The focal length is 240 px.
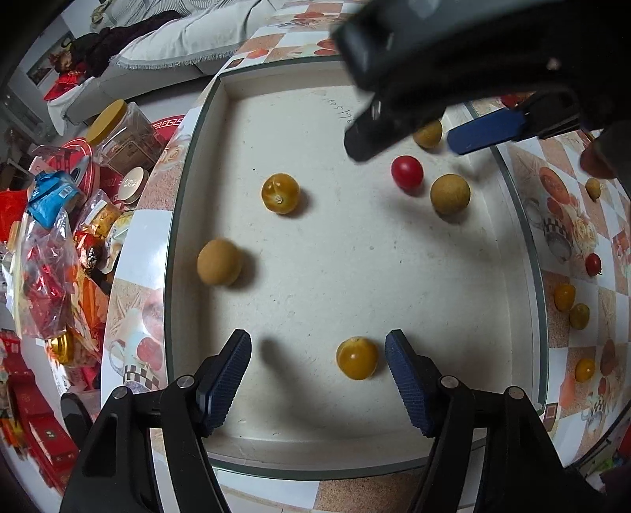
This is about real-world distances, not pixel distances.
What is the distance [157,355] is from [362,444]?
0.472 feet

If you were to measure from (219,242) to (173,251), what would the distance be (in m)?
0.027

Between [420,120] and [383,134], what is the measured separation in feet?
0.054

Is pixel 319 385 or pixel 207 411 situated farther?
pixel 319 385

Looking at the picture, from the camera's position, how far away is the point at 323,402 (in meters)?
0.121

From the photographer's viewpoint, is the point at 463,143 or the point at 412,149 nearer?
the point at 463,143

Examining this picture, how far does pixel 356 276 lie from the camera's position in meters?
0.135

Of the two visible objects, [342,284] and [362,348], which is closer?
[362,348]

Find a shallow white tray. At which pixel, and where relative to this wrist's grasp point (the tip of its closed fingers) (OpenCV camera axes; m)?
(196, 157), offset (-0.082, -0.110, 0.007)

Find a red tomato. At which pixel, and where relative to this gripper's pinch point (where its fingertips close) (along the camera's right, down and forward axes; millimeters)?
[407, 170], offset (54, -94, 0)

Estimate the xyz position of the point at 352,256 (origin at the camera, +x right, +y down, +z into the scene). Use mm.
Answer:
(20, -7, 138)

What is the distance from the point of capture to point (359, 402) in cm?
12.0

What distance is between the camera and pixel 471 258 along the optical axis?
0.440 feet

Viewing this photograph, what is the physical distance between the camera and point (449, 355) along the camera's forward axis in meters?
0.122

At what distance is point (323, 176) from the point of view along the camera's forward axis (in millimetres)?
152

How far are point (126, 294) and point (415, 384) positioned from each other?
20.1cm

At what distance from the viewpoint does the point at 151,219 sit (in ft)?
0.531

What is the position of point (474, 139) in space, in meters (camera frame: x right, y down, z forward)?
(0.094, -0.078, 0.108)

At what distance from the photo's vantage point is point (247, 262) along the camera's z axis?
0.142m

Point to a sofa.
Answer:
(189,35)
